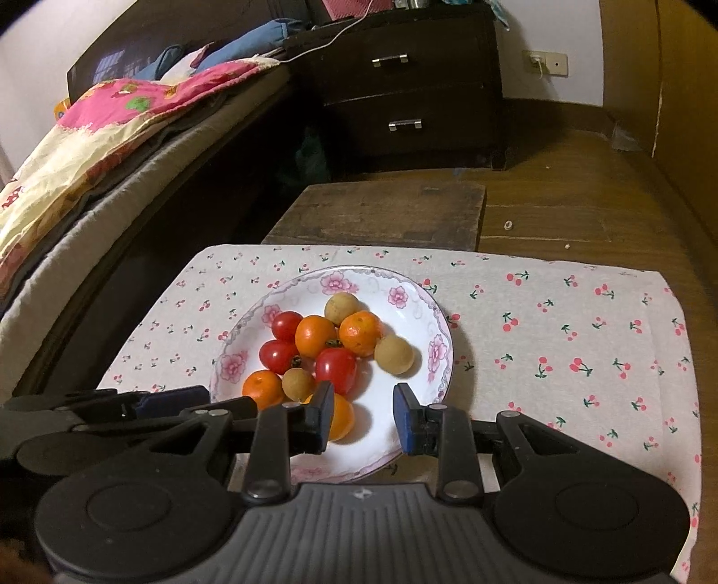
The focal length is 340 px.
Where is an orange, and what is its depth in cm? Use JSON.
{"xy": [360, 331], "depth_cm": 24.5}
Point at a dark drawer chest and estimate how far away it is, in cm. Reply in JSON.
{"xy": [404, 90], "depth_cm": 75.2}
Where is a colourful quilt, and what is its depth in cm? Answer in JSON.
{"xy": [118, 114], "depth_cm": 51.5}
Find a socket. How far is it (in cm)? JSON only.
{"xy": [554, 64], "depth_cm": 80.6}
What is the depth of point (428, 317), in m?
0.24
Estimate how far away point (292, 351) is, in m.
0.26
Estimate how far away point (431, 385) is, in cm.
21.3
